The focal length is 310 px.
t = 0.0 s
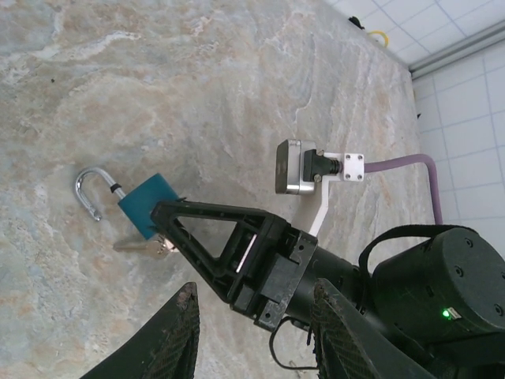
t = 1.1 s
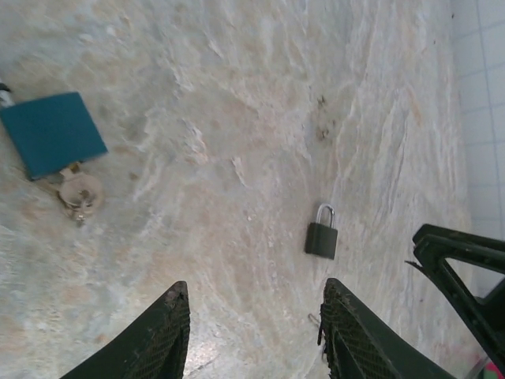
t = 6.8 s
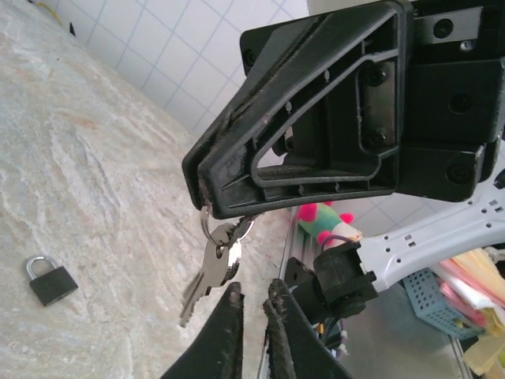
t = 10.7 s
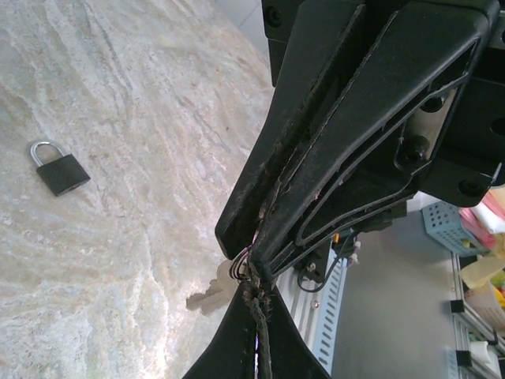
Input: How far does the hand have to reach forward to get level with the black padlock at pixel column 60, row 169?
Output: 17.8 cm from the fingertips.
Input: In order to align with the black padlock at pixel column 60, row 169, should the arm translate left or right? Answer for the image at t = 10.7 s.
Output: Left!
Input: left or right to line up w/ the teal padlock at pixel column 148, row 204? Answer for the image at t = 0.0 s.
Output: Hmm, left.
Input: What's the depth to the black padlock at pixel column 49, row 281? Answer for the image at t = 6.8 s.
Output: It's about 30.0 cm away.
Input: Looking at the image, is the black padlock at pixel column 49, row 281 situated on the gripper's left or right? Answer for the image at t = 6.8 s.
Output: left
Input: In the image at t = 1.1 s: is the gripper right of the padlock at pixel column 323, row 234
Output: No.
